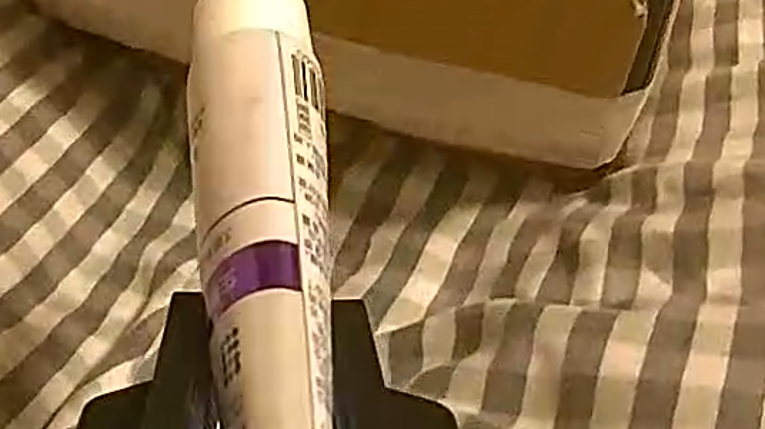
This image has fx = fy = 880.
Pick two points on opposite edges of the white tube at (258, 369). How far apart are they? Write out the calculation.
Actual span ≈ 1.3 cm
Edge pixels: (215, 372), (330, 366)
Apparent span = √((330 - 215)² + (372 - 366)²) = 115 px
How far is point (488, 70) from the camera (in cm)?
23.7
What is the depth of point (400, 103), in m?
0.267
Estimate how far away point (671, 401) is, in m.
0.163
